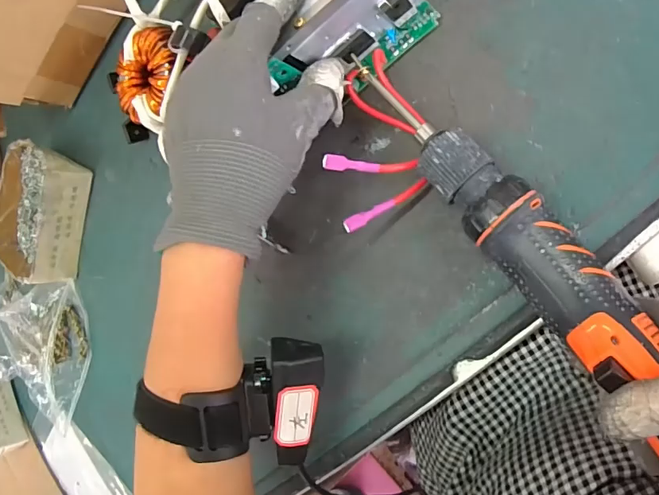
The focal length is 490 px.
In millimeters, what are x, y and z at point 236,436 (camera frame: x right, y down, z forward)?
(-51, 93, 231)

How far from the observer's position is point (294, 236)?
31.7 cm

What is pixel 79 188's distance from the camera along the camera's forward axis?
40.5 cm

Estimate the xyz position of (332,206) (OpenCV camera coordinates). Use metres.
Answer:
(0.002, -0.025, 0.305)

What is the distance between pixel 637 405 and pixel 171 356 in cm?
21.0

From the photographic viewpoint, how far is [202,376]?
0.729 feet

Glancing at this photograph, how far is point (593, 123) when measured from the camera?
229 millimetres

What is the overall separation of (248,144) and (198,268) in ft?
0.196

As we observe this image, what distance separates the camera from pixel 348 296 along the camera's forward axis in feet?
0.979

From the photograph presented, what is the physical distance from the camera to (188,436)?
21.9cm

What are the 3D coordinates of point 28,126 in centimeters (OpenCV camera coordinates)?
(-37.3, -14.1, 49.9)

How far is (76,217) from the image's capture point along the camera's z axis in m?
0.412

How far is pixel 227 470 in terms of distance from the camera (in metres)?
0.233

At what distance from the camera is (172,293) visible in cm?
22.4
